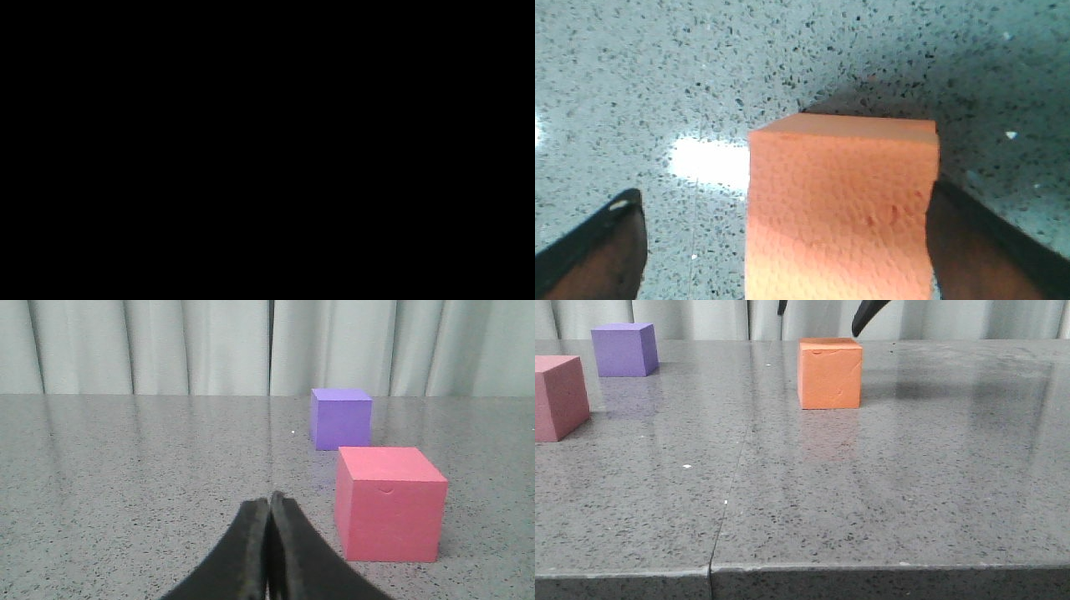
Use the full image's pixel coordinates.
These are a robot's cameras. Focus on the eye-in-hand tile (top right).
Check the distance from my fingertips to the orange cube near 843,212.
The gap is 2.7 centimeters.
